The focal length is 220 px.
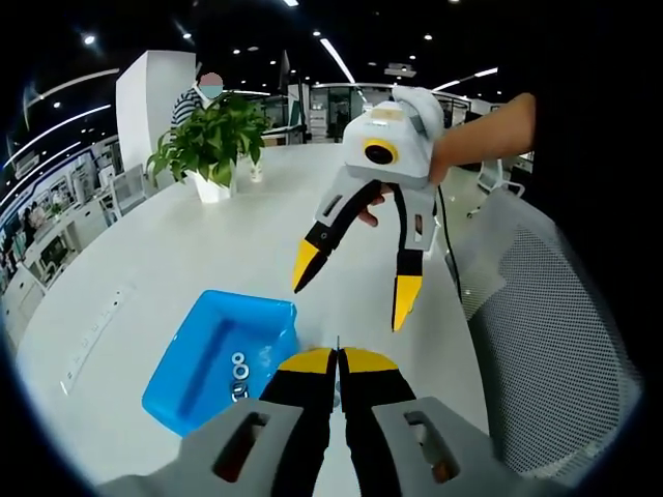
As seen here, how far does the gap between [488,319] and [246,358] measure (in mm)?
317

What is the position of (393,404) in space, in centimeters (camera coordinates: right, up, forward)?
(1.8, -4.9, 5.5)

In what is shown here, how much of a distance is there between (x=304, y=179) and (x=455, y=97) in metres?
6.216

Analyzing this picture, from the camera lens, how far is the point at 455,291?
29.2 cm

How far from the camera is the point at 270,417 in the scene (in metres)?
0.048

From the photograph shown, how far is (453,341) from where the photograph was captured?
0.733ft

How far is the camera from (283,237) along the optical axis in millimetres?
426

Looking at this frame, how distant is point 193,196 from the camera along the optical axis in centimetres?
70.5

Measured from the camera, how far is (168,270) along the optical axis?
0.338 meters

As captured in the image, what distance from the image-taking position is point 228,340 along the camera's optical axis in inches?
9.04

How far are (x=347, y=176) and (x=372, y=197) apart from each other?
3.2 centimetres

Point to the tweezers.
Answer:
(338, 343)

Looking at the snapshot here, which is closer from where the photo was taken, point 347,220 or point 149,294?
point 347,220

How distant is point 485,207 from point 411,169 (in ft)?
0.770

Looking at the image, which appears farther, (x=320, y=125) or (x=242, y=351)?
(x=320, y=125)

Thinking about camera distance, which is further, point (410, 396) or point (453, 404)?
point (453, 404)

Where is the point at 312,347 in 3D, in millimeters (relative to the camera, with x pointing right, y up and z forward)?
(-26, -111, 230)

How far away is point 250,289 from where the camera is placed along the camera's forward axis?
308 millimetres
